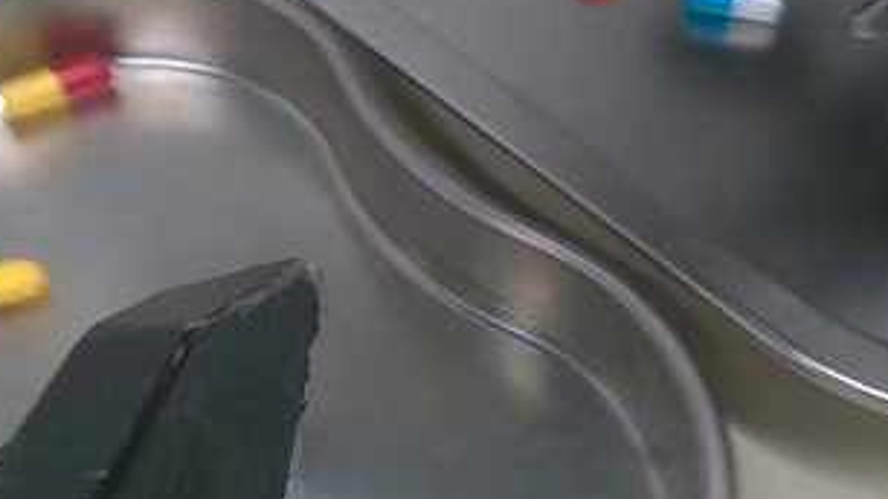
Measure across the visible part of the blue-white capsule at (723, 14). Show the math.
Actual size ≈ 2.3 cm
Opposite edges: (682, 6), (778, 26)
Size in pixels = sqrt((778 - 682)^2 + (26 - 6)^2) = 98 px
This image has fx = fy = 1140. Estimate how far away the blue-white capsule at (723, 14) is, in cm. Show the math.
Depth = focal length * actual size / size in pixels = 1140 * 2.3 / 98 = 26.8 cm
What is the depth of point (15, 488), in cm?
6.4
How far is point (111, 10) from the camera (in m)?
0.225
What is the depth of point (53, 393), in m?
0.072
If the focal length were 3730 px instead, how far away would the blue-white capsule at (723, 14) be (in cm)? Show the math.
Depth = focal length * actual size / size in pixels = 3730 * 2.3 / 98 = 87.5 cm
